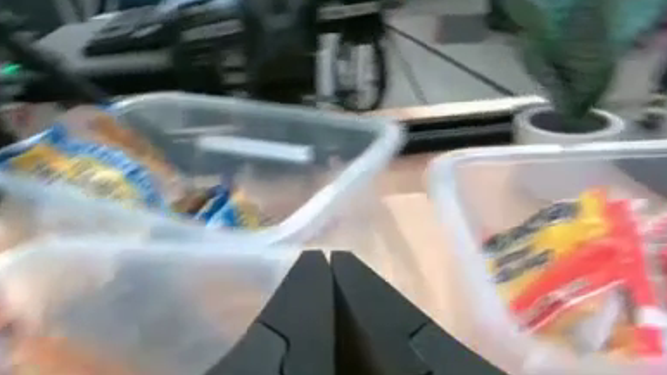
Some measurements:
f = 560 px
the spot at pixel (666, 108) distance to camera (cm):
291.2
the spot at pixel (591, 69) rearward offset from the spot at pixel (370, 142) (cm):
14.6
true distance the spot at pixel (370, 142) to the spot at pixel (586, 325) (cm):
19.8
camera depth of the spot at pixel (622, 166) (cm):
34.6
range to the spot at pixel (586, 325) (cm):
23.8
the spot at pixel (396, 315) z distance from camera (cm):
7.9
depth to the spot at pixel (439, 88) (cm):
327.8
